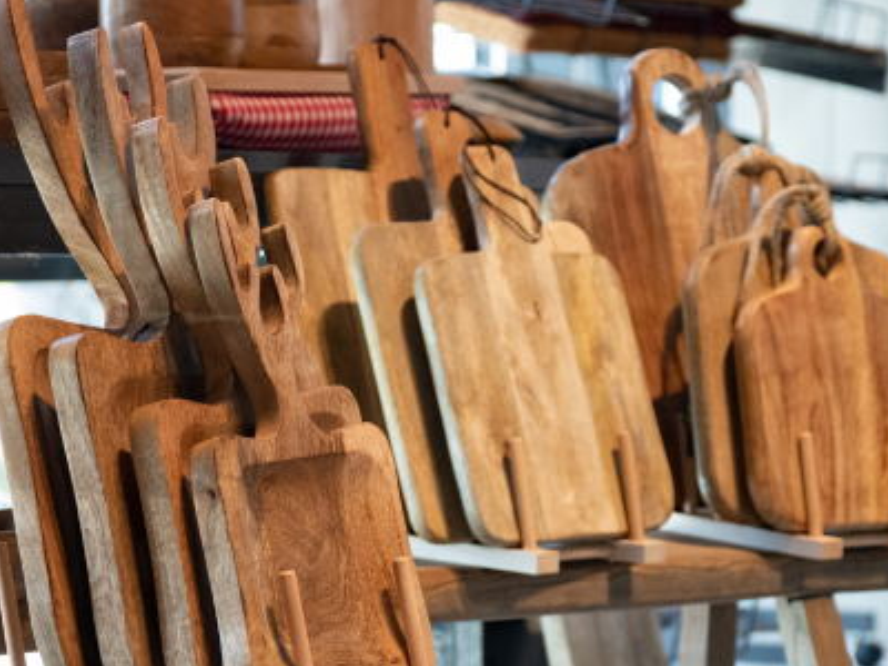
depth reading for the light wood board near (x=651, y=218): 236 centimetres.
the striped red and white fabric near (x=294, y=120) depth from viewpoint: 226 centimetres.
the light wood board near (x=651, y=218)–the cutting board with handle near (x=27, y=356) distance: 95 centimetres.
